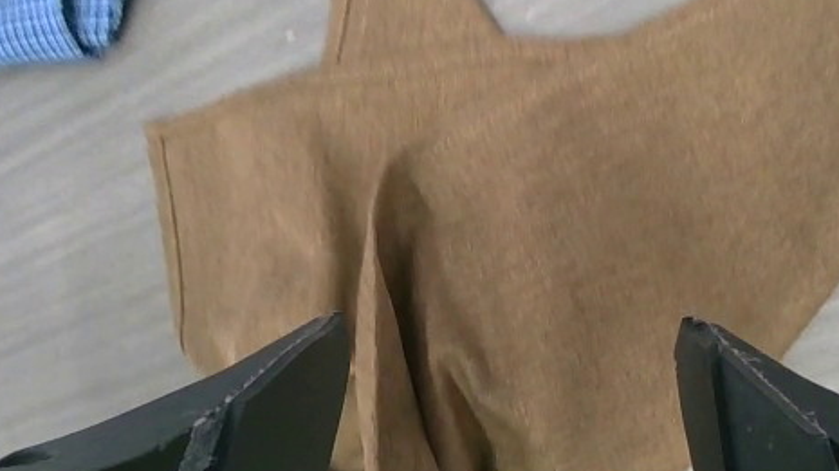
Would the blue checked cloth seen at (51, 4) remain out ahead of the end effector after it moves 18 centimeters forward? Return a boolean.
True

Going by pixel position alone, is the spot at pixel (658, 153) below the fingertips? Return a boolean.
False

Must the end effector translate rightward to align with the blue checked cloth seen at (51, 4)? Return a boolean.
False

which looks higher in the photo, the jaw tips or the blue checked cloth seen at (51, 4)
The blue checked cloth seen at (51, 4)

